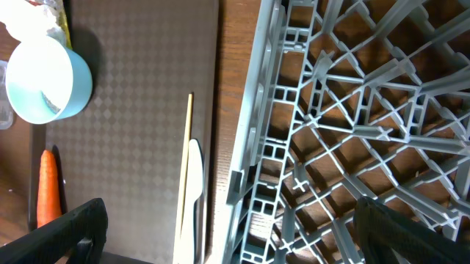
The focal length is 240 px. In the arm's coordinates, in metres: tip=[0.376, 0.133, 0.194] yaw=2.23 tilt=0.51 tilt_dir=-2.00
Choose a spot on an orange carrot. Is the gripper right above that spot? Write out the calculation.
Orange carrot: pixel (48, 212)
Where the gripper would land: (275, 162)
Offset right in the picture ≈ -0.334 m
Offset up in the picture ≈ -0.084 m
Picture right, in the arm's axes = (cos(yaw), sin(yaw)) = (cos(2.23), sin(2.23)) = (-0.612, 0.790)
Picture up, in the arm's axes = (-sin(yaw), cos(yaw)) = (-0.790, -0.612)
Move = offset right * picture right + offset up * picture up = -0.334 * (-0.612, 0.790) + (-0.084) * (-0.790, -0.612) = (0.271, -0.212) m
New position = tip + move = (0.376, 0.133) + (0.271, -0.212) = (0.647, -0.079) m
Distance to move = sqrt(0.271^2 + (-0.212)^2) = 0.344 m
Lined up (within 0.02 m)? 0.344 >= 0.02, so no
